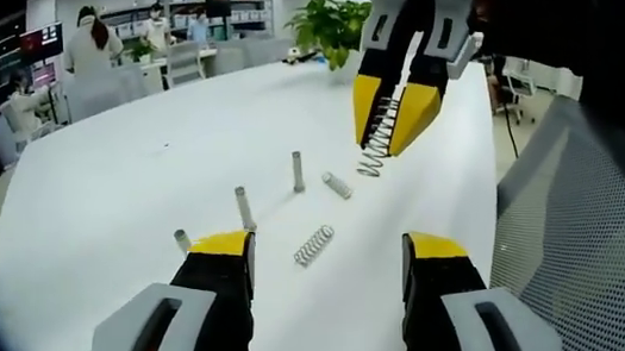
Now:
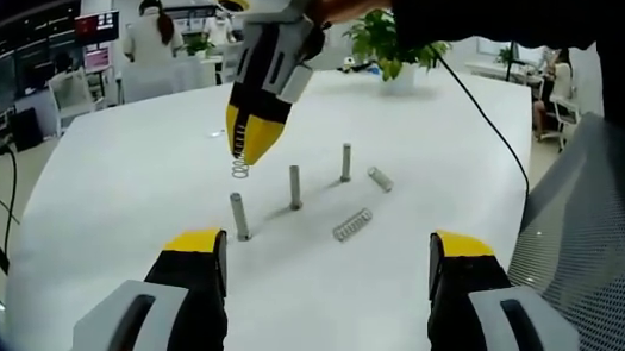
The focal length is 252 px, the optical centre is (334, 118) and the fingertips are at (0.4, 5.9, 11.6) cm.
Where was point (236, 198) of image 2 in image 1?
[181, 235]
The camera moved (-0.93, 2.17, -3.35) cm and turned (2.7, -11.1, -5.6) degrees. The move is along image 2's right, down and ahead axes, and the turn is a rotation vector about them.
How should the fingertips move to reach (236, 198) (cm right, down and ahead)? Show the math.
Same point in image 1: (181, 235)
Lens distortion: too large to triangulate
Estimated depth ≈ 22.4 cm
Right of the camera ≈ -9.6 cm
Down from the camera ≈ 7.7 cm
From the fingertips = (right, down, depth) − fingertips = (-9.6, 7.7, 22.4) − (0.4, 5.9, 11.6) = (-10.0, 1.8, 10.8) cm
Between the fingers? no
